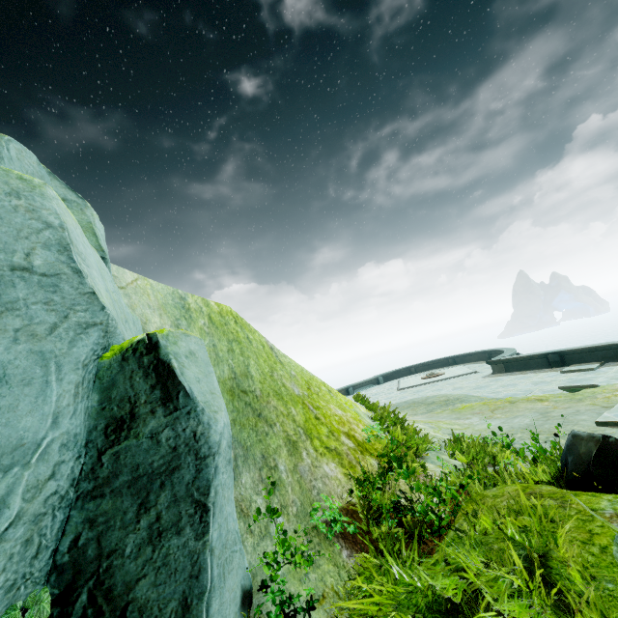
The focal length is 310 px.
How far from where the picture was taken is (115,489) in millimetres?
2537

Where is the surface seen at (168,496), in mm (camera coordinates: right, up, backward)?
(-1189, -1590, -2615)

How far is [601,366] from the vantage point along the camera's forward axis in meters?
14.4

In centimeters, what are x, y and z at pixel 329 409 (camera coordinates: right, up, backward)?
(39, -188, -576)

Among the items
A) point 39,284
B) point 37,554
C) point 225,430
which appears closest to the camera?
point 37,554

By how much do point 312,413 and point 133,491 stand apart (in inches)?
126

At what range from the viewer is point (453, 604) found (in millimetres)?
2002

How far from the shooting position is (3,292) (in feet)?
7.75

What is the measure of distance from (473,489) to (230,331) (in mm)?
4545

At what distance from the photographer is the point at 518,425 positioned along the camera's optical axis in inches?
324

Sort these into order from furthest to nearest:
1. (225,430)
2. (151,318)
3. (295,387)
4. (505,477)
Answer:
(295,387) → (151,318) → (505,477) → (225,430)

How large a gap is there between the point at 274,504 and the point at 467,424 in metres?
7.65

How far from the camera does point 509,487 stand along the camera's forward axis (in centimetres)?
317

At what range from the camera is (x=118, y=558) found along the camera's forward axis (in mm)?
2396

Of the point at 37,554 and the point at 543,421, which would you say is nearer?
the point at 37,554

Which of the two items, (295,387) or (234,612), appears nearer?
(234,612)

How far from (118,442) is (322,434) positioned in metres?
3.14

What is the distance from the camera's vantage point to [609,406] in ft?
25.9

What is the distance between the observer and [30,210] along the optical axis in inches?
105

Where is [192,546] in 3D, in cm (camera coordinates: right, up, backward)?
(-96, -196, -255)

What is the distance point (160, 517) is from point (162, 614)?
2.14 feet

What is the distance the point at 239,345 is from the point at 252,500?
2.56 metres

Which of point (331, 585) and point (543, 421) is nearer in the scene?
point (331, 585)
